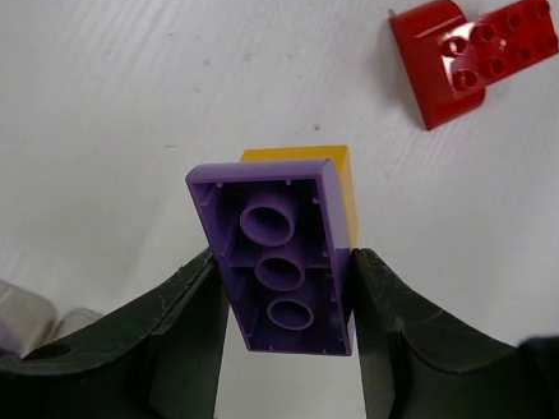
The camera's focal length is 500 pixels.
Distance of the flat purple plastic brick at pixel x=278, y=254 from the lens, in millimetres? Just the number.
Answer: 123
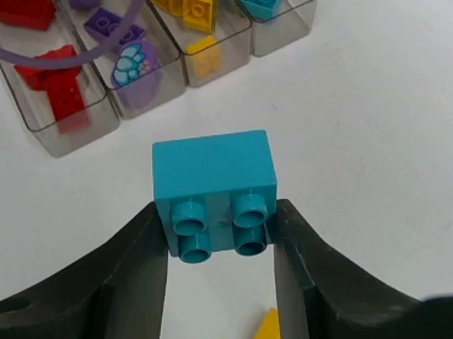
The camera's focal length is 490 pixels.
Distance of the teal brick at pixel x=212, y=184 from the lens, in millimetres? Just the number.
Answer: 126
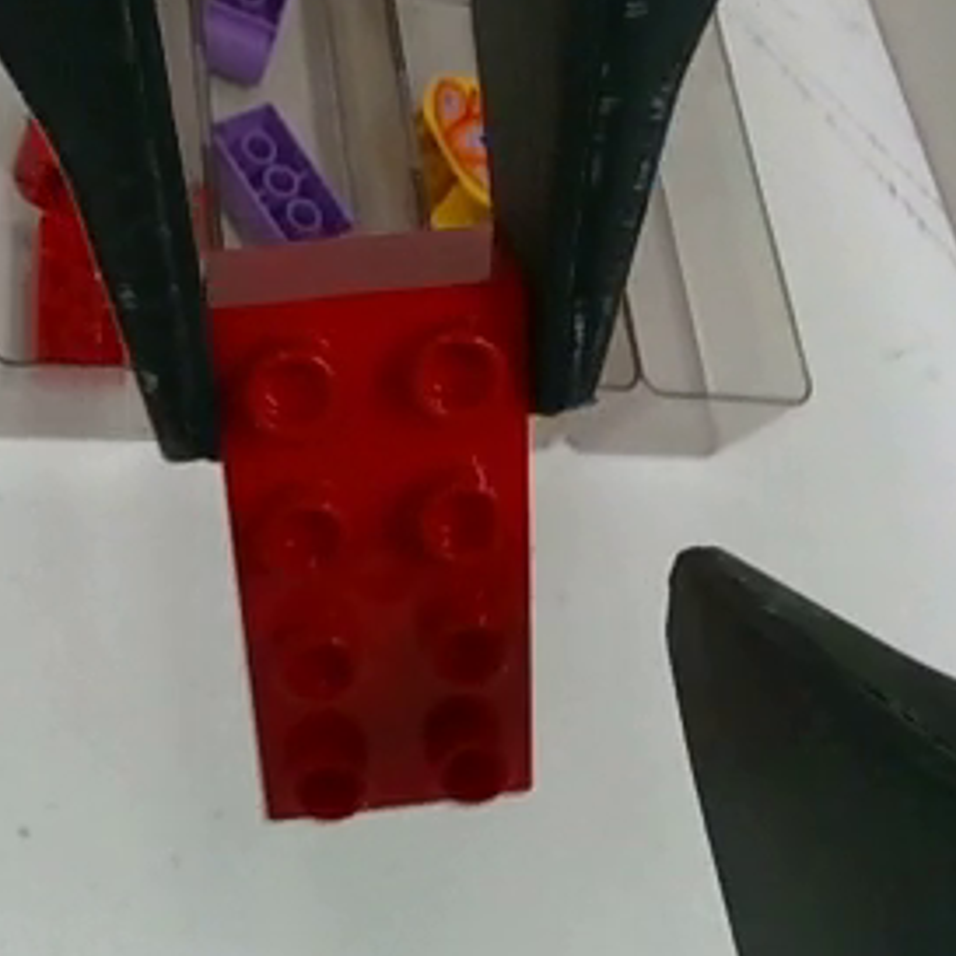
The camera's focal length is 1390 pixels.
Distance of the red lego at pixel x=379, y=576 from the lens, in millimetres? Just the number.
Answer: 148
